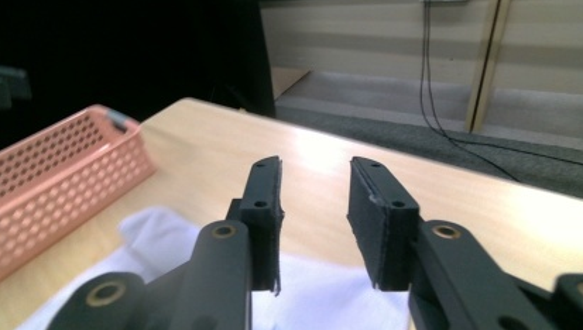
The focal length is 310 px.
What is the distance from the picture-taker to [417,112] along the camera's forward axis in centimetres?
160.4

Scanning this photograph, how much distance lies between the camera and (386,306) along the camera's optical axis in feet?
0.93

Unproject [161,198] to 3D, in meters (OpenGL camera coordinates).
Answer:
(-0.199, -0.051, -0.469)

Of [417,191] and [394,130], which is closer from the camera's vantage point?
[417,191]

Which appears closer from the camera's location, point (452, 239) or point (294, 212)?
point (452, 239)

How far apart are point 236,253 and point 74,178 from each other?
47.5cm

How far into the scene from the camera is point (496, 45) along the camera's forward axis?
1140 mm

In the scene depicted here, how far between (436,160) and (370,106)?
0.55 m

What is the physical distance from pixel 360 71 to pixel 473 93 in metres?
0.51

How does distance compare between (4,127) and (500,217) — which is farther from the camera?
(4,127)

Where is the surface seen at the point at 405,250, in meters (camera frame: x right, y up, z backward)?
(0.028, -0.021, -0.076)

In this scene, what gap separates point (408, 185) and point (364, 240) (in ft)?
1.08

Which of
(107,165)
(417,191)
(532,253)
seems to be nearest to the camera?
(532,253)

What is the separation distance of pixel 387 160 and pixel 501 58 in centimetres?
106.3

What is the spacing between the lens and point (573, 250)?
0.952ft

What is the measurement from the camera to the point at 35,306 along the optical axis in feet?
1.18

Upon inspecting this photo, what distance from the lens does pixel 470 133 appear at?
140.4 centimetres

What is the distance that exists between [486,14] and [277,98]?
1.25 m

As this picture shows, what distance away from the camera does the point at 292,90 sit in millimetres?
2085

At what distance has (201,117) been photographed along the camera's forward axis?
2.134 feet

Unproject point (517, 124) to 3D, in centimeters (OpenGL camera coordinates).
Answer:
(102.1, 18.2, -138.4)

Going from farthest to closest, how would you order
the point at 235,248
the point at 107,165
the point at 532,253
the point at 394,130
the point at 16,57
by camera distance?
1. the point at 394,130
2. the point at 16,57
3. the point at 107,165
4. the point at 532,253
5. the point at 235,248

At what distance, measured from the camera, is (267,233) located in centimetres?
7.6
